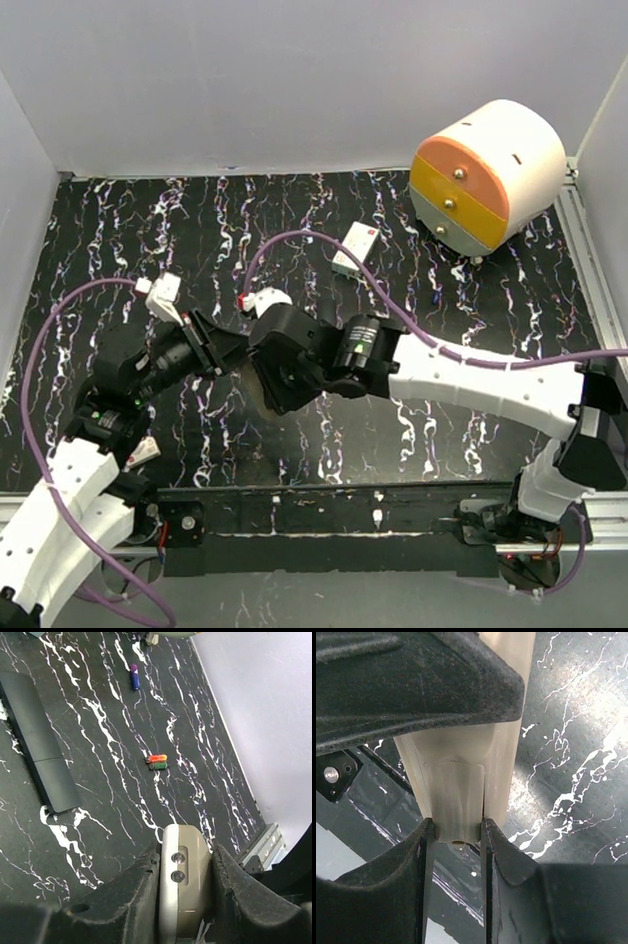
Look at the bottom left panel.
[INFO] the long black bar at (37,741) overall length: 0.153 m
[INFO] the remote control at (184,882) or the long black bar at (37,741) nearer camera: the remote control
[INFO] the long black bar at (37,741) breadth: 0.038 m
